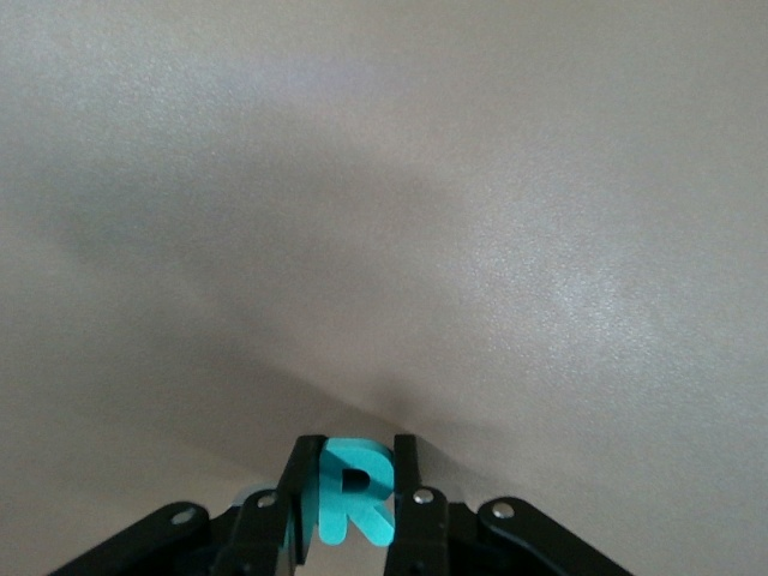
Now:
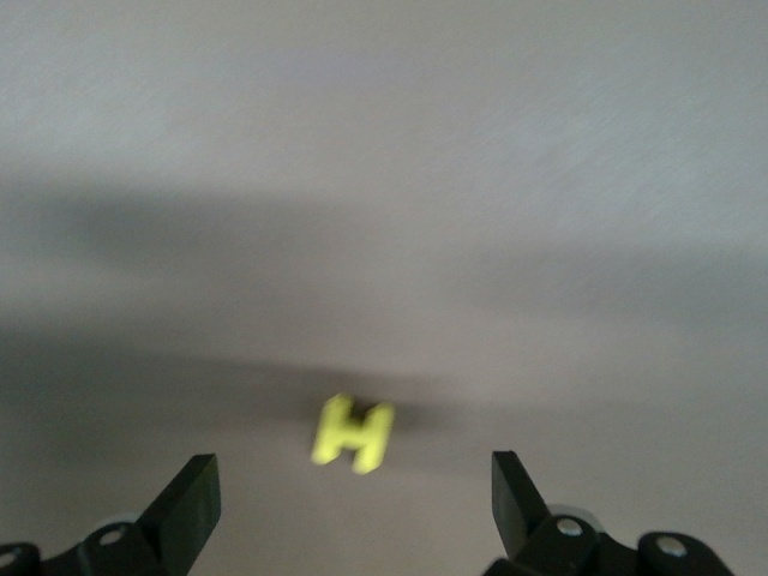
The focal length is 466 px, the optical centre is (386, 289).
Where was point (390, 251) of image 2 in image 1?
out of view
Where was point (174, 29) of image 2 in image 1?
out of view
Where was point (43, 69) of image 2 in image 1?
out of view
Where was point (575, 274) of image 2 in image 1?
[61, 531]
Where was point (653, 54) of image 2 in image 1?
[218, 308]
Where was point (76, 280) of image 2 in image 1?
out of view
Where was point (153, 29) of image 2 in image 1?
out of view
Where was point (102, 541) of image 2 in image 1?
on the gripper
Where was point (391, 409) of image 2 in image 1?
out of view
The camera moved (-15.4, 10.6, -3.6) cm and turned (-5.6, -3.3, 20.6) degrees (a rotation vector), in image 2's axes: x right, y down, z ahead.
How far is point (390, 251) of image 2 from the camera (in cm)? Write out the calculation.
Match in image 1: out of view, so can't triangulate
Estimated depth ~ 20.7 cm
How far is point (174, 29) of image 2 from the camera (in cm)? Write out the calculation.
Match in image 1: out of view, so can't triangulate
Estimated depth ~ 19.0 cm
